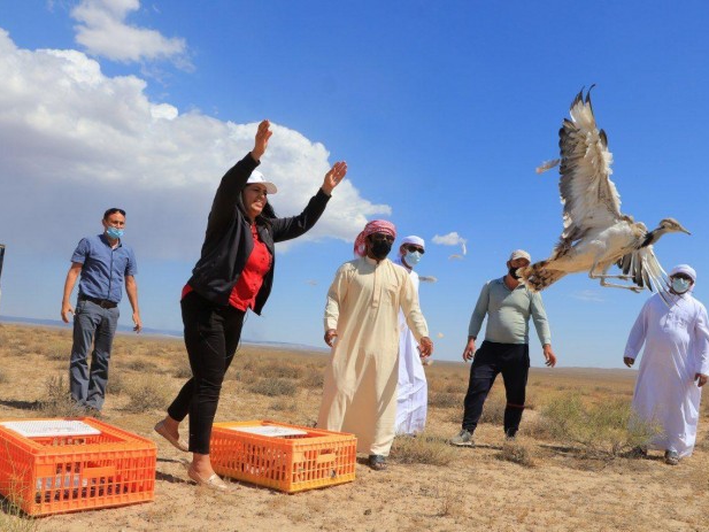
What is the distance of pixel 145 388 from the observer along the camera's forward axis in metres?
8.79

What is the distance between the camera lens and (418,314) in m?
5.72

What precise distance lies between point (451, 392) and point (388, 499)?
12.0 metres

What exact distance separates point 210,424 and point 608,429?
4703 millimetres

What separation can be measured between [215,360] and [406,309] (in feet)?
6.40

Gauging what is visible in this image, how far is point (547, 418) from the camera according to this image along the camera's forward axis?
949 cm

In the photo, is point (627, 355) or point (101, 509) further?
point (627, 355)

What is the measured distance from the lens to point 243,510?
13.1ft

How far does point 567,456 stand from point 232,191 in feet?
16.2

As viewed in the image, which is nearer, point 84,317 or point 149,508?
point 149,508

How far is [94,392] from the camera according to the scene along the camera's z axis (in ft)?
23.6

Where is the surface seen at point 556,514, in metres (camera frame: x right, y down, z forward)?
(1.38, 1.70, 4.52)

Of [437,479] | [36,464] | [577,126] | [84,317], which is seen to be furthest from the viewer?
[577,126]

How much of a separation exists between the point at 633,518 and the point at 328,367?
249 centimetres

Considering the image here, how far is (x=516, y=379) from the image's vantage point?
24.2 ft

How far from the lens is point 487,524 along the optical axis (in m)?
4.08

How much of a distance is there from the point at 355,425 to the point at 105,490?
7.16 ft

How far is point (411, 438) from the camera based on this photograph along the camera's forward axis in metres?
6.50

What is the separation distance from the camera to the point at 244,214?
445cm

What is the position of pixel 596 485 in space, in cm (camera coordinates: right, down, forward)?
(208, 188, 566)

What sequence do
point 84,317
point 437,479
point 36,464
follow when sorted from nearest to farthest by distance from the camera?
point 36,464
point 437,479
point 84,317

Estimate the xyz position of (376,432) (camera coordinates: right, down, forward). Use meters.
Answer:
(0.18, 1.37, 5.45)

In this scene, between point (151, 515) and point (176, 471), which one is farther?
point (176, 471)
